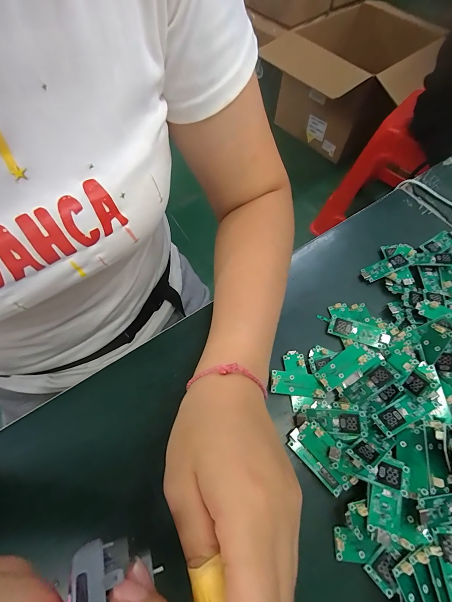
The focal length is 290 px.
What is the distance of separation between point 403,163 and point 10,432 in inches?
41.32

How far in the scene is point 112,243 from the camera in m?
0.185

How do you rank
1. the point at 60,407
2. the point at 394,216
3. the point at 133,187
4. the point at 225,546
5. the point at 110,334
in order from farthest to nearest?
the point at 394,216
the point at 110,334
the point at 60,407
the point at 133,187
the point at 225,546

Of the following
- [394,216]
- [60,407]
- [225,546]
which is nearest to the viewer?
[225,546]

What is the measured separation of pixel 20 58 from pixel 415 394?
0.310 meters

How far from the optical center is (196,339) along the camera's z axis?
248mm

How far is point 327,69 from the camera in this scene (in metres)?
1.262

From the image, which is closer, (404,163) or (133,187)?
(133,187)

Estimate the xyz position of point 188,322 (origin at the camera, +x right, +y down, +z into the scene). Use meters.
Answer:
(-0.033, 0.019, 0.255)

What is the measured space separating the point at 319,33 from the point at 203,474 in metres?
2.059

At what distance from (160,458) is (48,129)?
0.225 m

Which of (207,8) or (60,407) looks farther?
(60,407)

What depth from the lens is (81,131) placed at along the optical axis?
14.7 cm

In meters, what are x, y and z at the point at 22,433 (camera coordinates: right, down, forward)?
(-0.158, 0.103, 0.222)

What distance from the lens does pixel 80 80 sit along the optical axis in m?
0.138

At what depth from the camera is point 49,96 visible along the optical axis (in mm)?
134

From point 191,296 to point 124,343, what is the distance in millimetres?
132

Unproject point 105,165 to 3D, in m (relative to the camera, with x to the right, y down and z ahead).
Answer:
(-0.067, -0.076, 0.160)

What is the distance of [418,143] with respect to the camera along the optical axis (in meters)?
0.782

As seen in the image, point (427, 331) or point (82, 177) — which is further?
point (427, 331)

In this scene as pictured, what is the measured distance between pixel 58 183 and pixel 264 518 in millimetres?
181

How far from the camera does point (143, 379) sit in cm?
24.9

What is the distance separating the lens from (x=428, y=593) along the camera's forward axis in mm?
175
